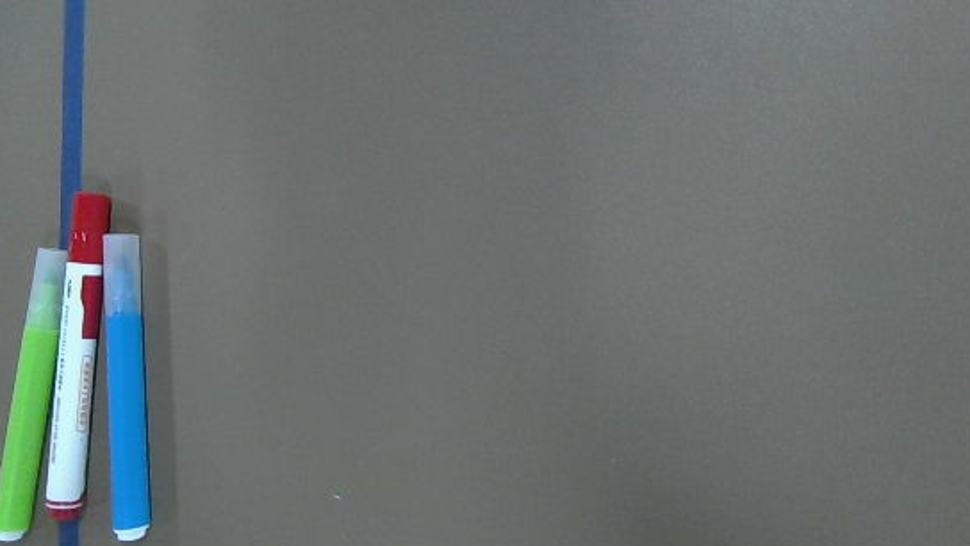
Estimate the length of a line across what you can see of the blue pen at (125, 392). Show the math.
True size: about 13.2 cm
Edges: (119, 234), (132, 539)
Size in pixels = sqrt((132 - 119)^2 + (539 - 234)^2) = 305 px
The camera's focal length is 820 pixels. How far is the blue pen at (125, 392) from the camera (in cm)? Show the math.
Depth = focal length * true size / size in pixels = 820 * 13.2 / 305 = 35.5 cm
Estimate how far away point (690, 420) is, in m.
0.322
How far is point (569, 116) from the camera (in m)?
0.330
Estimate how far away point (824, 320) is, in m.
0.312
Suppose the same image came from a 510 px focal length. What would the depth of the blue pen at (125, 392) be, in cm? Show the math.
Depth = focal length * true size / size in pixels = 510 * 13.2 / 305 = 22.1 cm
